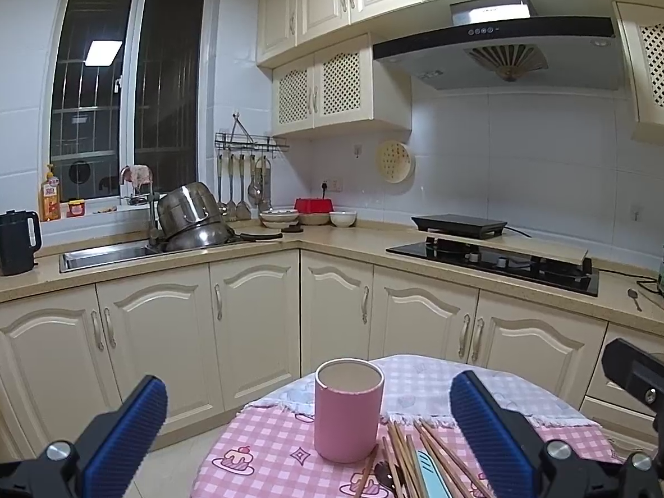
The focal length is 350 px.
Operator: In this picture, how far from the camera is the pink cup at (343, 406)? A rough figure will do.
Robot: From where the picture was taken, the pink cup at (343, 406) is about 36 centimeters away.
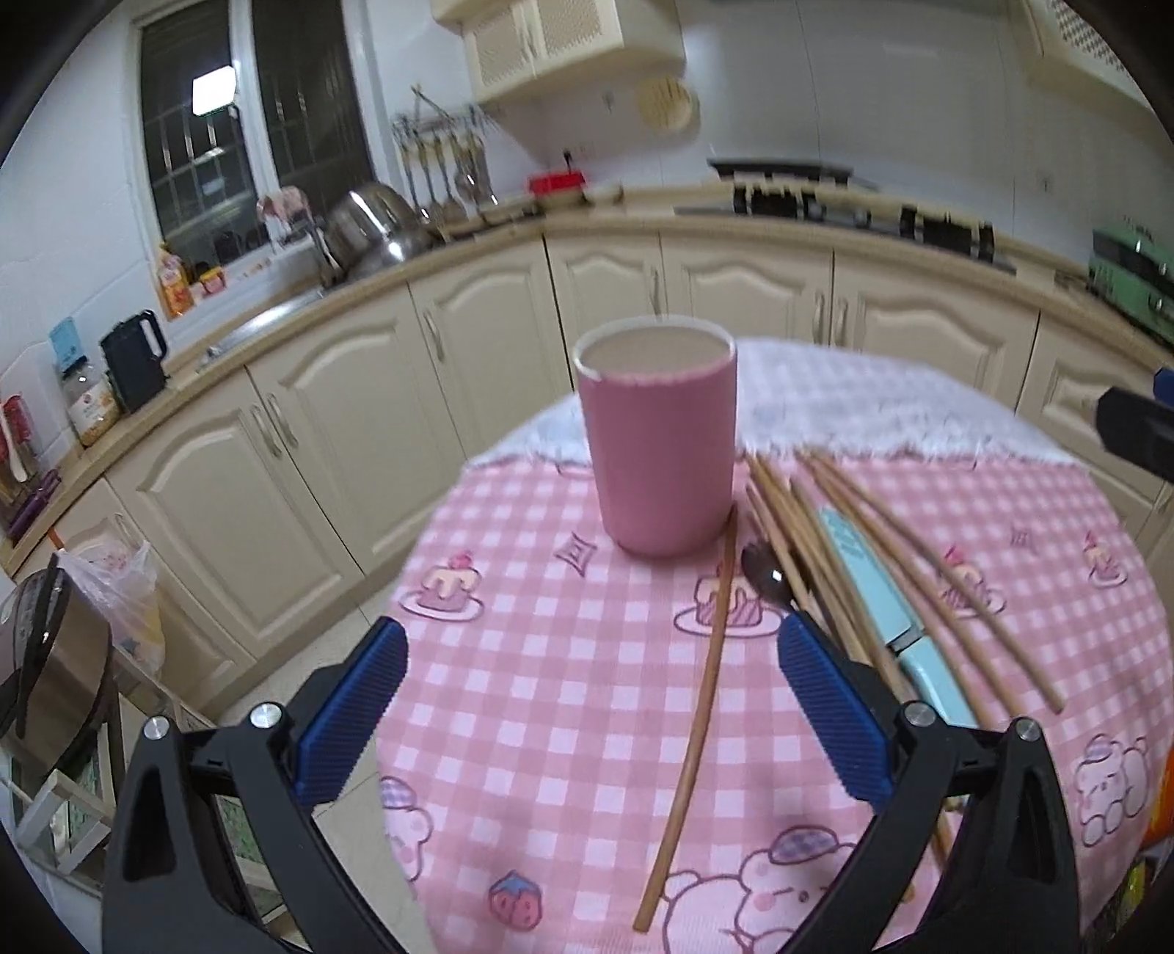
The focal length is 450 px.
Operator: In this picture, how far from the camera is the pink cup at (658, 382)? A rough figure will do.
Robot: From where the picture was taken, the pink cup at (658, 382) is about 19 centimeters away.
